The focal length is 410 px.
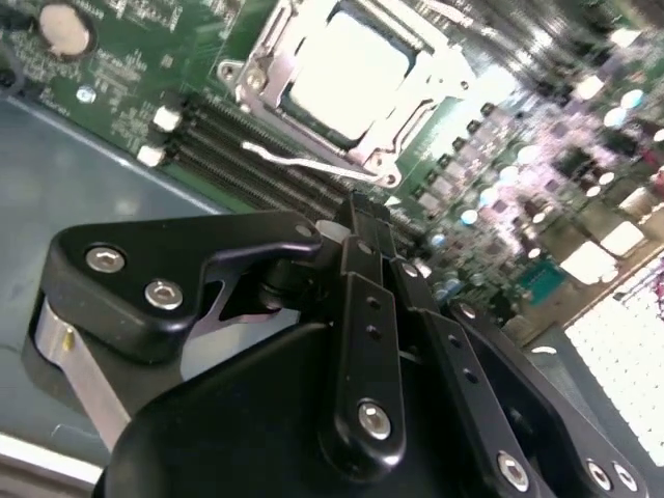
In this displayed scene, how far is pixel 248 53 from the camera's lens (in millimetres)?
184

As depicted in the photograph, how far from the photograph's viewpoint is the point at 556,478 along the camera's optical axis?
0.254 ft

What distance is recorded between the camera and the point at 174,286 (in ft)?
0.243

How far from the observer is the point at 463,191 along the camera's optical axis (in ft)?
0.710

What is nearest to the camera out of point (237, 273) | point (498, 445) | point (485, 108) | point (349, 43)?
point (498, 445)

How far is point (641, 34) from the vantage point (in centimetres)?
17.8

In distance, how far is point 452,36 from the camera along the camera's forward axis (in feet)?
0.586

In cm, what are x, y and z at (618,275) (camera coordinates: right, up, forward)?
(14.4, -1.4, 20.3)

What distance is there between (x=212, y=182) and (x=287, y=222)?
0.117 m

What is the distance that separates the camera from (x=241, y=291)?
107 mm

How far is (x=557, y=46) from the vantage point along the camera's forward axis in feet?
0.584

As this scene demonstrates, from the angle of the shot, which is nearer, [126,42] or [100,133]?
[126,42]

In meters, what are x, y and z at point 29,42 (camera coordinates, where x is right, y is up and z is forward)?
(-0.135, 0.092, 0.183)

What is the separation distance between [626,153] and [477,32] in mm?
90

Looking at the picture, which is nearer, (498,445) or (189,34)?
(498,445)

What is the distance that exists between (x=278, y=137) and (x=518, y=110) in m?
0.116

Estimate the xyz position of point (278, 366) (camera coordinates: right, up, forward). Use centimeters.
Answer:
(-0.9, -2.1, 7.3)

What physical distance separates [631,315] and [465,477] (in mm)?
173

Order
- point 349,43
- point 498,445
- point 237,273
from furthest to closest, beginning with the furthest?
point 349,43 > point 237,273 > point 498,445

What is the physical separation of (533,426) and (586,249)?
0.143 metres

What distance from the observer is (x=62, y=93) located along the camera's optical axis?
0.194m

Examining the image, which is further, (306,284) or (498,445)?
(306,284)

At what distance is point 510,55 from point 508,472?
0.177 m
